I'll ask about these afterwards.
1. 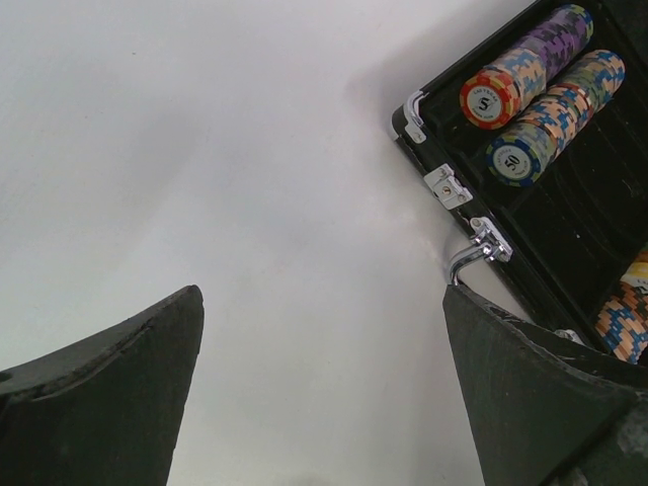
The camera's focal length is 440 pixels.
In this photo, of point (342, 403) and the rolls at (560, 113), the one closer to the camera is point (342, 403).
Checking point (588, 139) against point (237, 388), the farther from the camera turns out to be point (588, 139).
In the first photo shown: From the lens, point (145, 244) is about 232 millimeters away.
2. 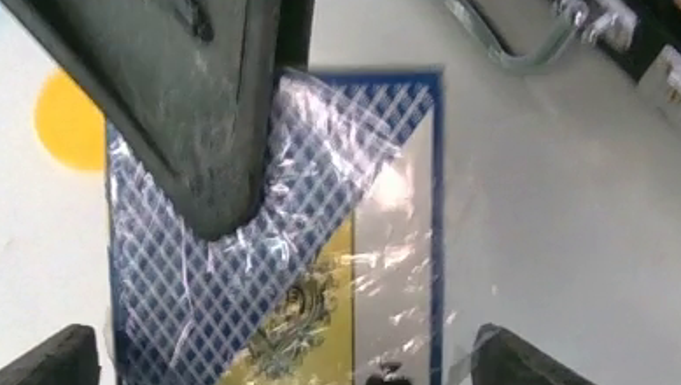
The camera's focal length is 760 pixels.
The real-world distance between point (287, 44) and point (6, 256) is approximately 183 millimeters.
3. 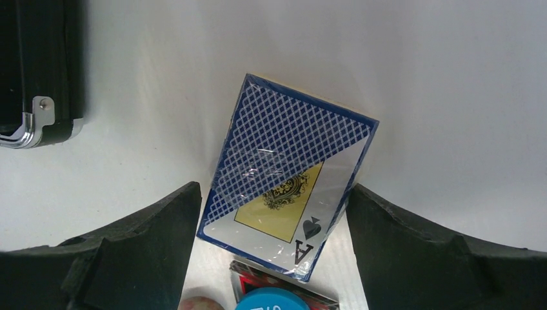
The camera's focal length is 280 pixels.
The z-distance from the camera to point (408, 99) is 138 millimeters.
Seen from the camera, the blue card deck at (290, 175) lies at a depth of 133 millimeters.
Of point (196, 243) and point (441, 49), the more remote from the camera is point (196, 243).
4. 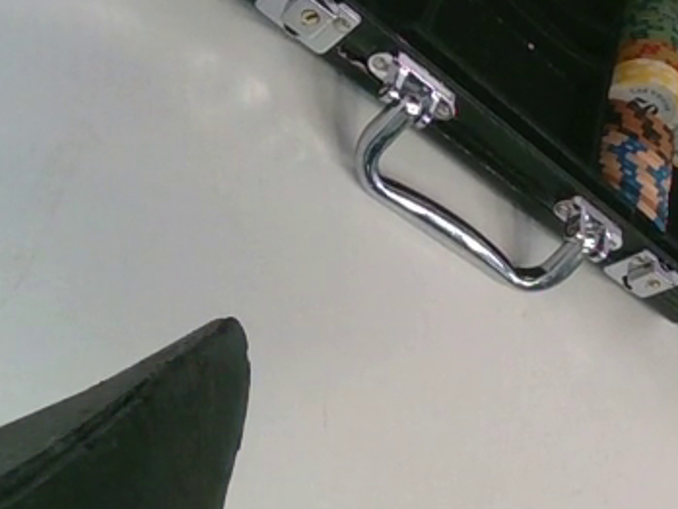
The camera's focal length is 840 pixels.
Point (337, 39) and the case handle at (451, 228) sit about 82 millimeters from each other.
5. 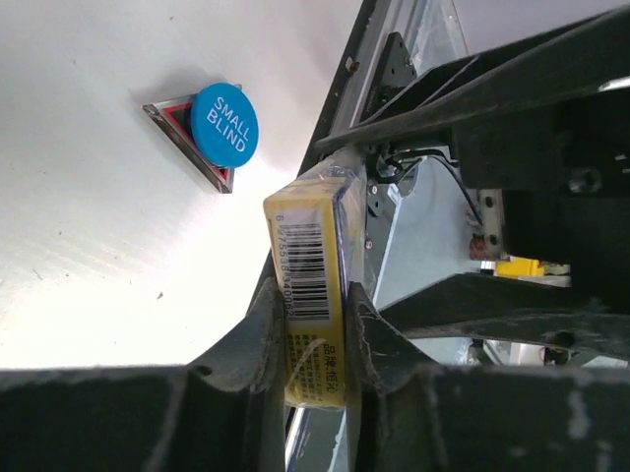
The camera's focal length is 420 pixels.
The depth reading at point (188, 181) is 248 millimeters.
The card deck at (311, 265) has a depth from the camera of 119 millimeters.
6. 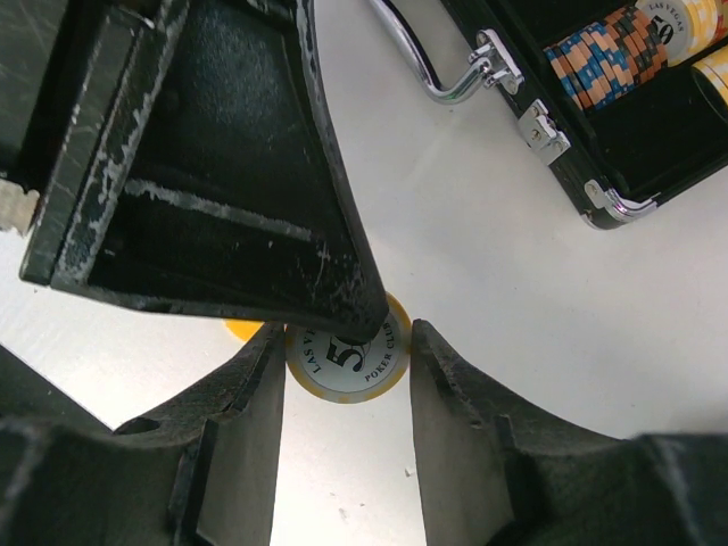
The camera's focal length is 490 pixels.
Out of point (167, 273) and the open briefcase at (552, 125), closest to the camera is point (167, 273).
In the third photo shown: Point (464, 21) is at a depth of 127 millimeters.
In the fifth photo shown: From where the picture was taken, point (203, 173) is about 257 millimeters away.
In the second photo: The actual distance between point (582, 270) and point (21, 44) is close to 237 millimeters.
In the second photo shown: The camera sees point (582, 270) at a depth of 271 millimeters.
